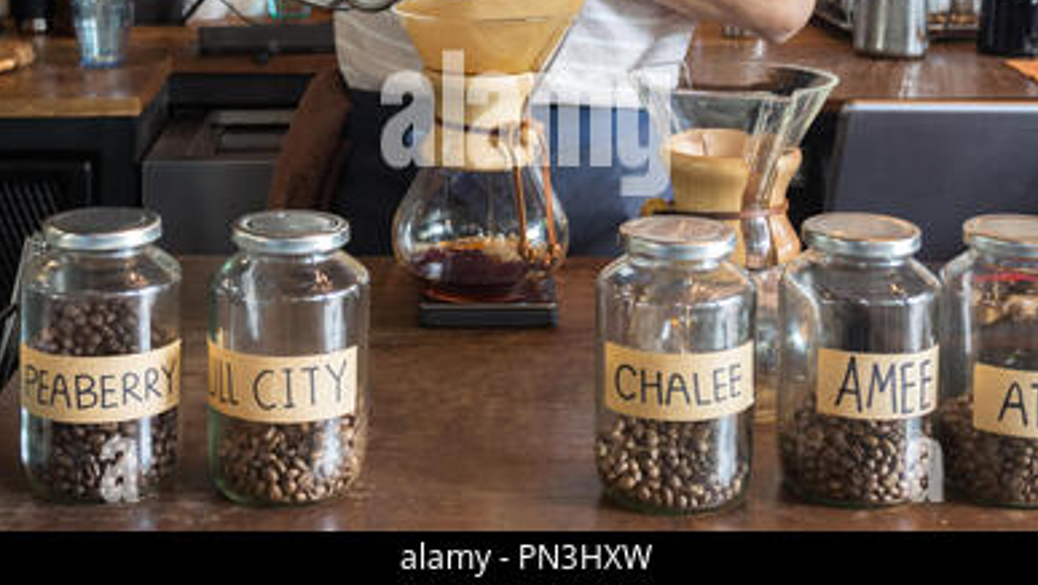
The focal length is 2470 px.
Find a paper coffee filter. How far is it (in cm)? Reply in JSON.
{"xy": [502, 17], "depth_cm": 174.2}
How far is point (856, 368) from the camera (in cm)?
150.3
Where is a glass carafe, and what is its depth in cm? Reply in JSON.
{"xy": [484, 224], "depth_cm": 181.2}
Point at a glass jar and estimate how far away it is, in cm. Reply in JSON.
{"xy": [1020, 363], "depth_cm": 151.7}
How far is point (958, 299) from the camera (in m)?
1.548
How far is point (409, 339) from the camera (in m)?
1.818
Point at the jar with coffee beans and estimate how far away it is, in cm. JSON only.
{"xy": [859, 363], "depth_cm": 150.2}
